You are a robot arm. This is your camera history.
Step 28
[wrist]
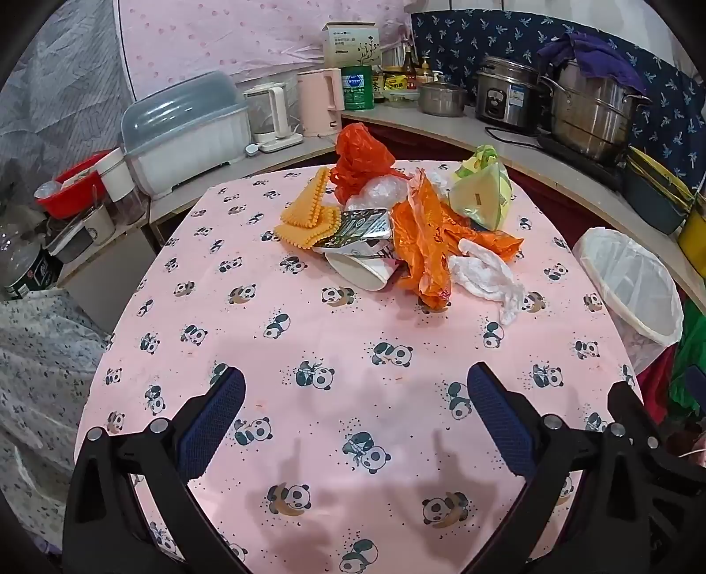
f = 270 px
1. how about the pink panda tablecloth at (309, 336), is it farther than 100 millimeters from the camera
yes
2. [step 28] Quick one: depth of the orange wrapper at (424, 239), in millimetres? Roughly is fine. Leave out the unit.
217
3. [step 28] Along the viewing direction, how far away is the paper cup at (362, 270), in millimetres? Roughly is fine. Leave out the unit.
270
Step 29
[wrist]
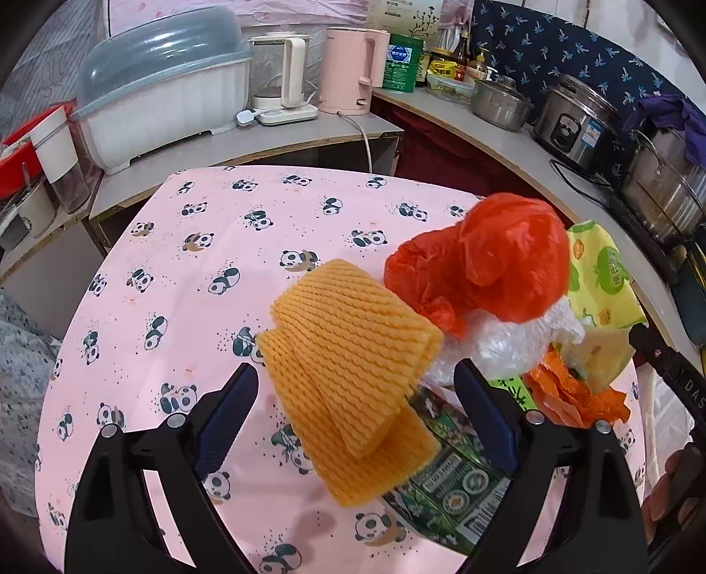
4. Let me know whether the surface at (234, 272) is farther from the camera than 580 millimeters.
no
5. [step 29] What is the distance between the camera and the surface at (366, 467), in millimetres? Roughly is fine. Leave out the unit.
103
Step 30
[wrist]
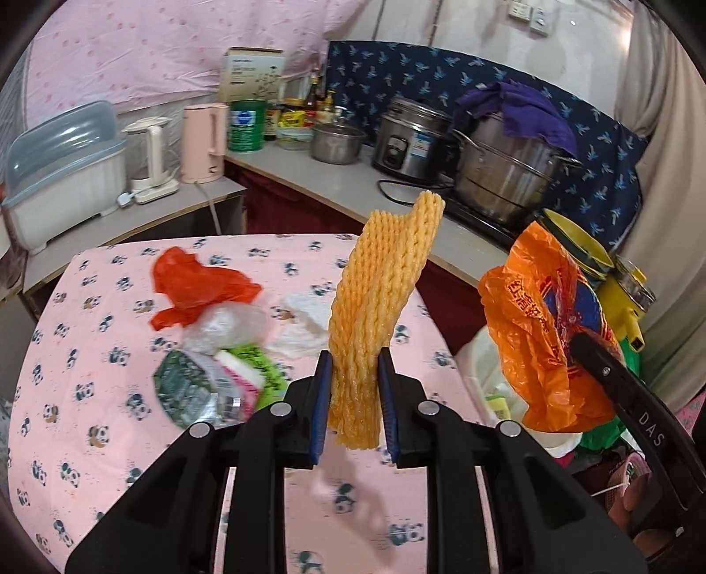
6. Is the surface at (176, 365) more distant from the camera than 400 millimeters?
no
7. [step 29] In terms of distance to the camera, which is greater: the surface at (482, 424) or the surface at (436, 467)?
surface at (436, 467)
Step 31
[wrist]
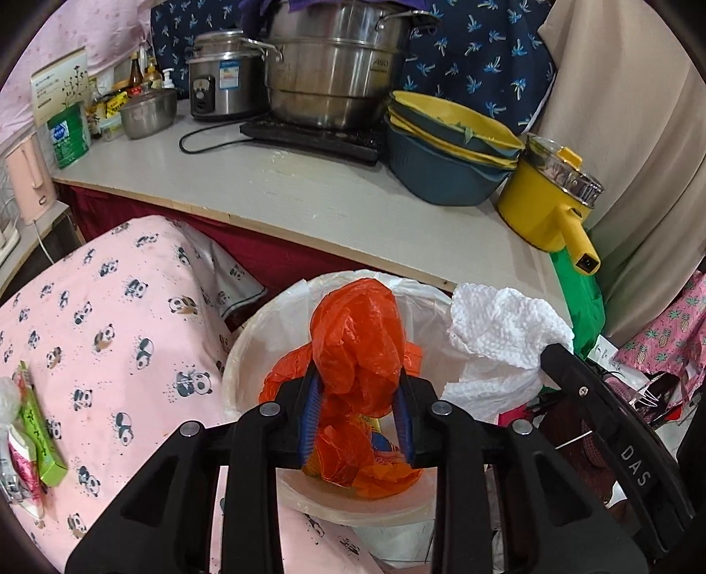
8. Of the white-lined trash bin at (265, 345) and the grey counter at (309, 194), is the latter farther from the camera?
yes
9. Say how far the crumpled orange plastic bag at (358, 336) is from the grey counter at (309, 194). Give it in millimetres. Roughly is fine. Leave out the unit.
313
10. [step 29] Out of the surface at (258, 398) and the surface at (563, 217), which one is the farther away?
surface at (563, 217)
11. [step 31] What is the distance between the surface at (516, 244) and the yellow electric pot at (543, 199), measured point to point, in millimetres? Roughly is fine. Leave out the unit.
91
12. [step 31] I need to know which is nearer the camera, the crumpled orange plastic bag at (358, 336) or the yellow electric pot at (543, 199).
crumpled orange plastic bag
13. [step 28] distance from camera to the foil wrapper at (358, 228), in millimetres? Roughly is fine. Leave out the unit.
256
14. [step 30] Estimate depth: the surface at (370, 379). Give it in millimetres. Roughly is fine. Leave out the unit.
114
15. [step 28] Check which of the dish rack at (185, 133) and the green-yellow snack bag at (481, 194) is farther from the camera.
dish rack
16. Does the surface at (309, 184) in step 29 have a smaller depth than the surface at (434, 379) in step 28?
no
